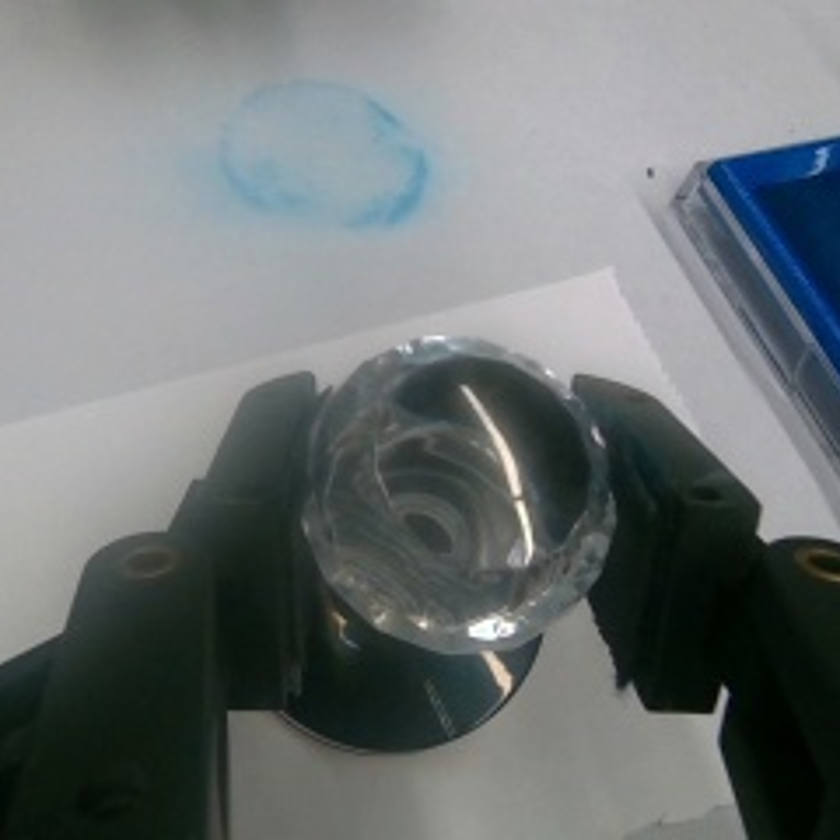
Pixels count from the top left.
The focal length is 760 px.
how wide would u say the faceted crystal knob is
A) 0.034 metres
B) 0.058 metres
A
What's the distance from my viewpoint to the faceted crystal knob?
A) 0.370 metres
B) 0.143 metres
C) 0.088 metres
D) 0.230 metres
C
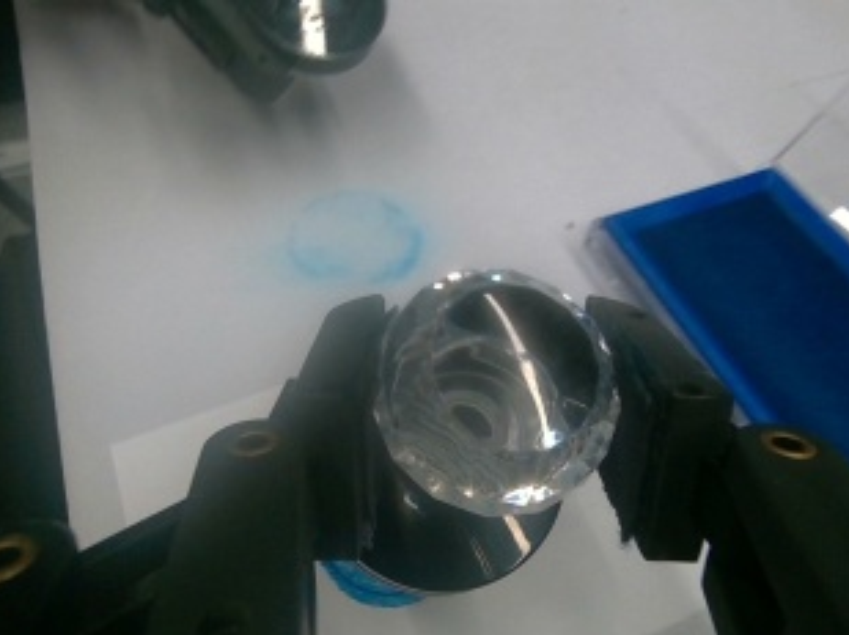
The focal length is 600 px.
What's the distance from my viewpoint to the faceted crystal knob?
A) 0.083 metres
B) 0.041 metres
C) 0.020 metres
A
